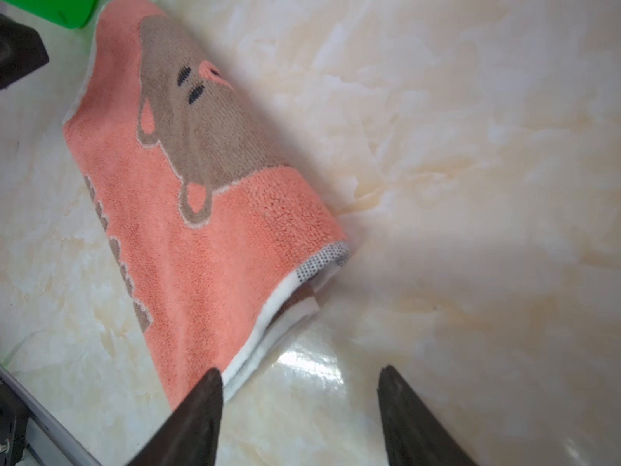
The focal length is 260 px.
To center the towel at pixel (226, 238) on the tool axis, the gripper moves 3.5 cm to the left and 2.5 cm up.
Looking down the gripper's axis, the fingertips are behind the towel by 5.7 cm.
